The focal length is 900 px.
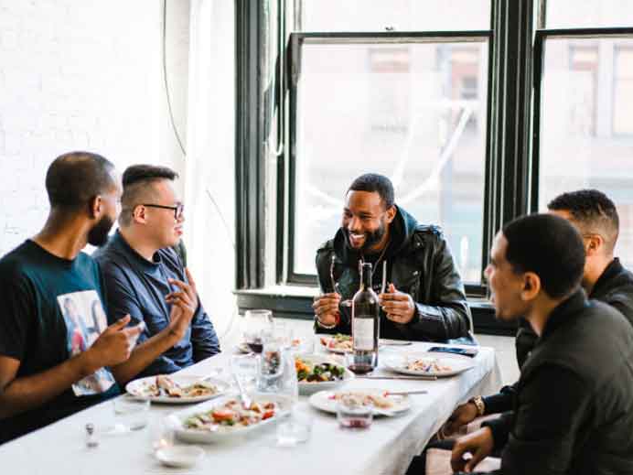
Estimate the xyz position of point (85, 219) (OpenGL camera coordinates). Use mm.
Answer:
(-605, 48, -2362)

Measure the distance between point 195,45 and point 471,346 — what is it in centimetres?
214

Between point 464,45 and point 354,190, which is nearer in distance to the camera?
point 354,190

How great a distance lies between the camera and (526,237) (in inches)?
68.4

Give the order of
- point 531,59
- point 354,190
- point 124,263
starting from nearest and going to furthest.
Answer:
1. point 124,263
2. point 354,190
3. point 531,59

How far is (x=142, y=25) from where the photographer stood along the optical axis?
4221 millimetres

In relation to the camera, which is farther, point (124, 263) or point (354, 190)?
point (354, 190)

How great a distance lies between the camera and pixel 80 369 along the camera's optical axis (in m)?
2.14

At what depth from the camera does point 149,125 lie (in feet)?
14.2

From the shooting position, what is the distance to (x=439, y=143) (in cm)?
422

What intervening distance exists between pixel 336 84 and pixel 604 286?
245 cm

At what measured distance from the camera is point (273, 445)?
1851mm

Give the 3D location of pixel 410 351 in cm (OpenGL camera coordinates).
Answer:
(29, -36, -281)

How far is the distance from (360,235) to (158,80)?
1628mm

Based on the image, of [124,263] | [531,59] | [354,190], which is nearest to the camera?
[124,263]

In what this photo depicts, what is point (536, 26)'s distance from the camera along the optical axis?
396 centimetres

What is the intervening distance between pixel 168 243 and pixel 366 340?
0.76 metres

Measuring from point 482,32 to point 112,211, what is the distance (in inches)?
88.8

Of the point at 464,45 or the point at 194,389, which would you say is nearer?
the point at 194,389

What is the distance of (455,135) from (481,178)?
233 mm

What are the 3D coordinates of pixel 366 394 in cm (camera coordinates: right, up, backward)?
(12, -39, -221)

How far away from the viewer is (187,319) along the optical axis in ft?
8.13

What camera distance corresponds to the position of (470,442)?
202cm
